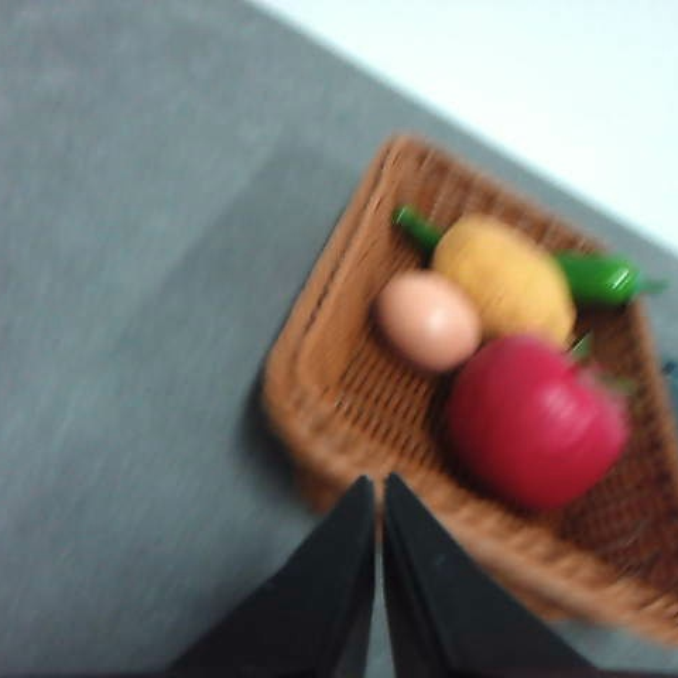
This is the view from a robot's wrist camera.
1. If this image were a map with north pointing down, which of the tomato at 536,420 or the green pepper at 603,276 would lie further north?
1) the tomato 2) the green pepper
1
2. Which side of the tomato at 536,420 do I nudge, left or right, so it ends up closer to the middle of the image?
1) right 2) left
1
3. After turning the image 90 degrees counterclockwise, is the tomato at 536,420 below or above the small pale pink fruit at 428,321?
1) above 2) below
1
4. Suppose the tomato at 536,420 and the green pepper at 603,276 traded spots. Would the tomato at 536,420 then be farther from the camera than the green pepper at 603,276?
1) yes 2) no
1
5. Does nudging the green pepper at 603,276 toward the right edge of the picture mean closing in on the small pale pink fruit at 428,321 sideways?
1) no 2) yes
1
6. To move the orange fruit at 506,278 away from the middle of the image, do I slide it left or right?
1) left 2) right
2
